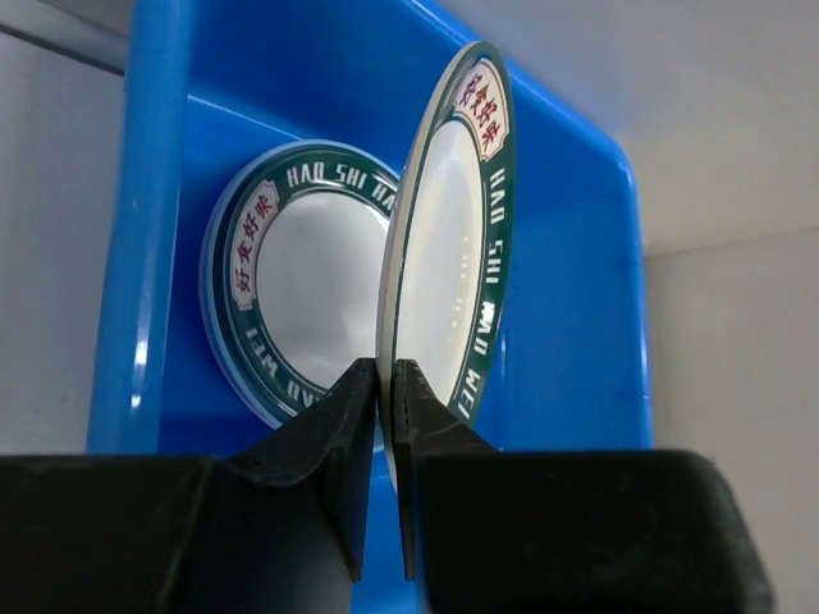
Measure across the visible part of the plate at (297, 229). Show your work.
Real size ≈ 16.6 cm
Edge pixels: (269, 425), (311, 141)
Size in pixels = √((311 − 269)² + (425 − 141)²) = 287 px
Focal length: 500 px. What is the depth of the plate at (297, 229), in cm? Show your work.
Depth = focal length × real size / size in pixels = 500 × 16.6 / 287 = 28.9 cm
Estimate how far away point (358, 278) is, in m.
0.324
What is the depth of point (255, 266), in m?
0.264
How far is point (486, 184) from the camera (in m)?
0.240
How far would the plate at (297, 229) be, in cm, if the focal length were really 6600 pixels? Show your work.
Depth = focal length × real size / size in pixels = 6600 × 16.6 / 287 = 381.7 cm
